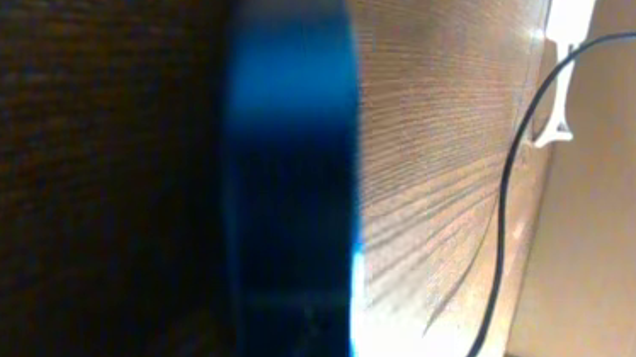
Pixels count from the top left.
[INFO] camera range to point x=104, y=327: 0.08 meters
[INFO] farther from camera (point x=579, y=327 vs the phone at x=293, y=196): point x=579, y=327
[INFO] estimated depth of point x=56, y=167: 0.06 meters
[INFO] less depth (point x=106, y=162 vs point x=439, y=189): point x=106, y=162
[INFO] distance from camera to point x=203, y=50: 0.08 meters
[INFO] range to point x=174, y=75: 0.08 meters
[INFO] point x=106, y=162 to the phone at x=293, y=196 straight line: 0.03 meters
